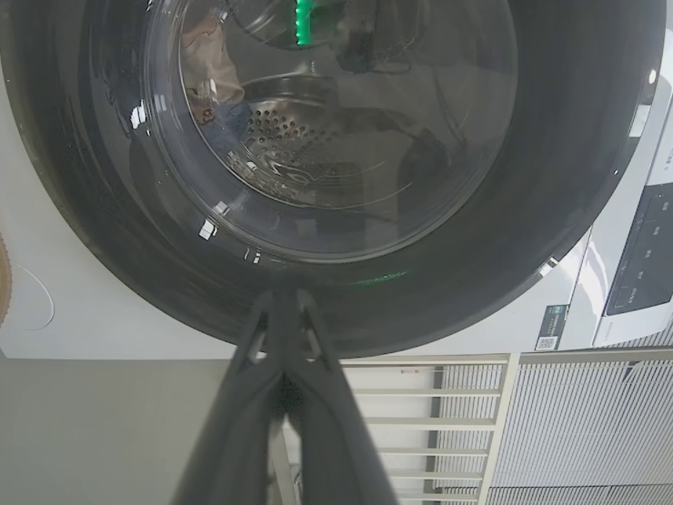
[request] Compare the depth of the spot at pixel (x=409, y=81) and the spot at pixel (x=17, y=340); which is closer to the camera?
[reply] The spot at pixel (x=409, y=81) sits closer.
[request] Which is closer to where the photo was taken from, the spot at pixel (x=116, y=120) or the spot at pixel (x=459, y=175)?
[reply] The spot at pixel (x=116, y=120) is closer.
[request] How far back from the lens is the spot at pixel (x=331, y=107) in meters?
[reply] Roughly 0.398 m from the viewpoint.
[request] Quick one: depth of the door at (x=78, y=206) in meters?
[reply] 0.366 m, roughly.
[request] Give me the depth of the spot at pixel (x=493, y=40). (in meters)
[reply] I'd estimate 0.350 m.
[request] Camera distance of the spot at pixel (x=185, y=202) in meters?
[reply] Estimated at 0.394 m.
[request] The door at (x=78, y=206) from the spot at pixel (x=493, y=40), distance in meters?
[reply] Around 0.366 m, point to point.
